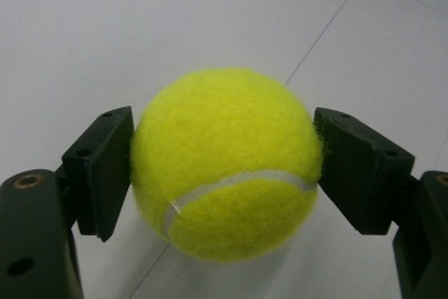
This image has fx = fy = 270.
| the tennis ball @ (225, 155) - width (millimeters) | 65 |
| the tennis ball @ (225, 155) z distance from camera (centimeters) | 7.7 |
